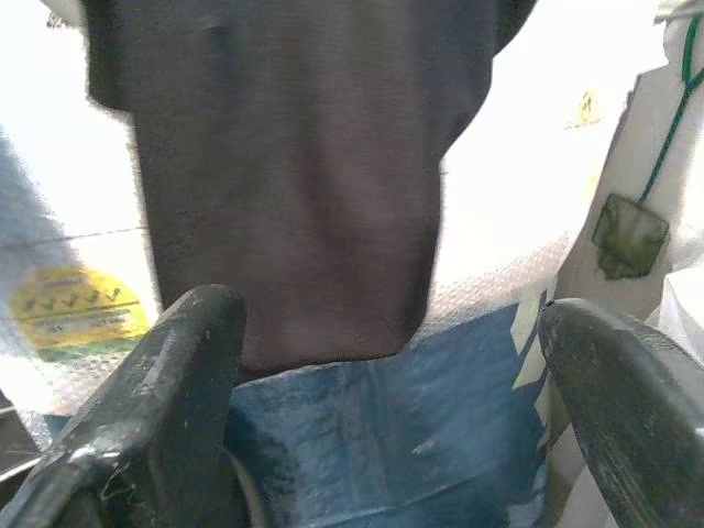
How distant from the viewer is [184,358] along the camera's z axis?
0.068 meters

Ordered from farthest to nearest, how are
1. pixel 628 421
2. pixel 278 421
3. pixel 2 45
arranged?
1. pixel 278 421
2. pixel 2 45
3. pixel 628 421

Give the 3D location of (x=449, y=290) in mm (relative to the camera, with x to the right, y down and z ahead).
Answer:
(91, 26, 441)

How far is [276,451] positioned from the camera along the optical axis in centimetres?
45.3

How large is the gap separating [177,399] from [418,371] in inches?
17.20

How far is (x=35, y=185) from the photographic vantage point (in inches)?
10.43

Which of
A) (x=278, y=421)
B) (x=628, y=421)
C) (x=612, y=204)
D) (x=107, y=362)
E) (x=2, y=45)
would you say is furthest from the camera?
(x=612, y=204)

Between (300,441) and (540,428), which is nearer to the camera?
(300,441)

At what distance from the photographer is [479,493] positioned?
0.565m

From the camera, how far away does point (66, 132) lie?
258mm

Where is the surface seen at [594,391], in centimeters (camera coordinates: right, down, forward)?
(4.3, 2.3, 8.0)

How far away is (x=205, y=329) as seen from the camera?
0.076 m

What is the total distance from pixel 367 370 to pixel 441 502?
0.732 feet

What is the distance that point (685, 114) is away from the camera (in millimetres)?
448

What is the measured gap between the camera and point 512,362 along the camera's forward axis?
1.701 ft

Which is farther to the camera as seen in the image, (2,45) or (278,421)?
(278,421)

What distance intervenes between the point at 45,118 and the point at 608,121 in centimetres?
42.4

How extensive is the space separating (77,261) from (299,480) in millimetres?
315

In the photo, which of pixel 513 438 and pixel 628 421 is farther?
pixel 513 438

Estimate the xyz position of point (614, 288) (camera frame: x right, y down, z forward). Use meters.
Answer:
(0.330, 0.031, 0.570)

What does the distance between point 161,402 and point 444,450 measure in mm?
525

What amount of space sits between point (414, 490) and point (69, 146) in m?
0.485

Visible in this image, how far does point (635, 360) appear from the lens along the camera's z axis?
70mm
